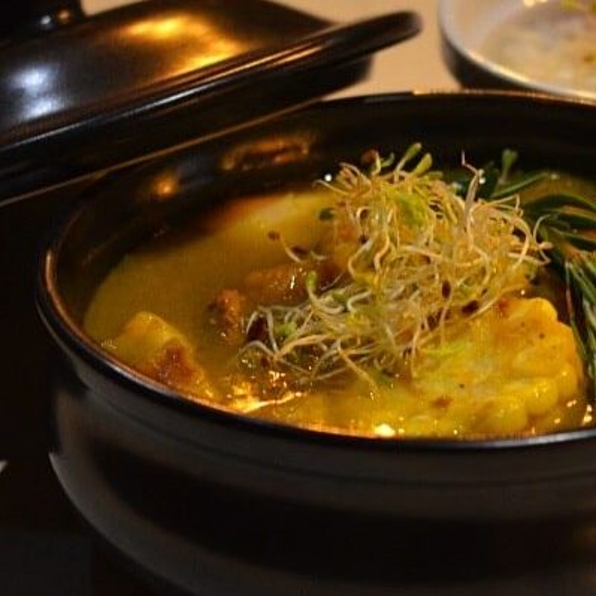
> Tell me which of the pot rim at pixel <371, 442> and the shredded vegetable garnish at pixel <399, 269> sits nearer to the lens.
Pretty sure it's the pot rim.
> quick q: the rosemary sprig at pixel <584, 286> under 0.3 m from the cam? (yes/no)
no
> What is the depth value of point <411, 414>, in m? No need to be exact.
0.42 m from the camera.
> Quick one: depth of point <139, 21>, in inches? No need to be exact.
I'd estimate 19 in.
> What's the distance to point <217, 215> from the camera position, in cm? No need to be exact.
Somewhere near 50 cm.
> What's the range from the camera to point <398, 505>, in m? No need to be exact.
Approximately 0.39 m.
